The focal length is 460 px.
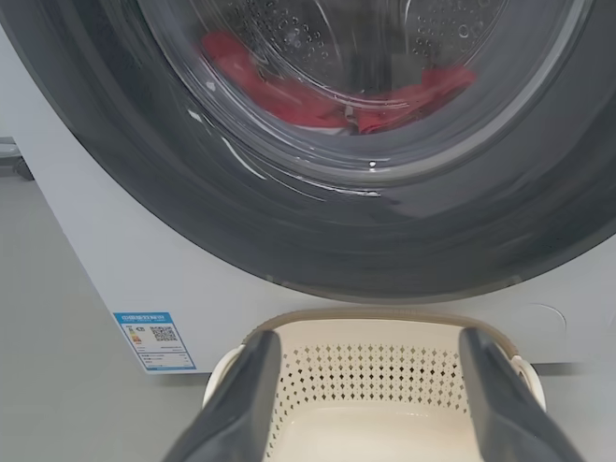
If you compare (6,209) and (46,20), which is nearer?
(46,20)

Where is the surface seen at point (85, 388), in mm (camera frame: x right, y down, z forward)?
(-272, 195, 584)

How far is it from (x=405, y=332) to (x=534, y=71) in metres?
0.26

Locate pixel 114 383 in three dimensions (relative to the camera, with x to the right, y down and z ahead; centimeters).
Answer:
(-23.7, 19.0, 58.6)

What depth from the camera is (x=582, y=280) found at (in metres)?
0.42

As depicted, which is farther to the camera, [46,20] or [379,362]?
[379,362]

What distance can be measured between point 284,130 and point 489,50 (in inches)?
6.65

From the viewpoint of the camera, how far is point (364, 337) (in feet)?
1.52

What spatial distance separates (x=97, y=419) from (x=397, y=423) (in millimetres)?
347

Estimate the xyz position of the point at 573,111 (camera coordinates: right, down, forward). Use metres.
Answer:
(0.185, -0.084, 0.306)

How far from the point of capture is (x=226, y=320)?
495 millimetres

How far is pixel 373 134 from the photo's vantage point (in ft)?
1.24

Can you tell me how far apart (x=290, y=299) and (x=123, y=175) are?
19.4cm

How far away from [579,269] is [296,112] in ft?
0.99

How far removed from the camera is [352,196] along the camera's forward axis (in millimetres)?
359

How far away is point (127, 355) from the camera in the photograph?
618 millimetres

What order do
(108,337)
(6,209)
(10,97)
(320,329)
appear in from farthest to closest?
1. (6,209)
2. (108,337)
3. (320,329)
4. (10,97)

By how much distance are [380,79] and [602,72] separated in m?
0.16

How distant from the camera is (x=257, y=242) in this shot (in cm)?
37.8

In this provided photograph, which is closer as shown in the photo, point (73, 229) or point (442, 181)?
point (442, 181)

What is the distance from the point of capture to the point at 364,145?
1.237 feet

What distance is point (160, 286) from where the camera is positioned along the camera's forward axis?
1.560 ft

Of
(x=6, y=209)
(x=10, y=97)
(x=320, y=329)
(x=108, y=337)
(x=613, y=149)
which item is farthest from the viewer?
(x=6, y=209)
